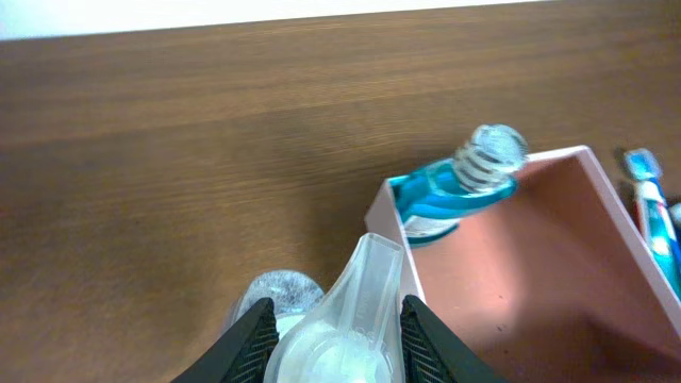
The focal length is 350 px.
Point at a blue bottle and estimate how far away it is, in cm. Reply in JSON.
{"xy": [466, 181], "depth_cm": 20.8}
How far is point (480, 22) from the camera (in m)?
0.494
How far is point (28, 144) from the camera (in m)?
0.348
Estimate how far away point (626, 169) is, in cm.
41.6
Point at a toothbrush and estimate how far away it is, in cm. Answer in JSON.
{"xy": [655, 228], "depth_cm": 36.4}
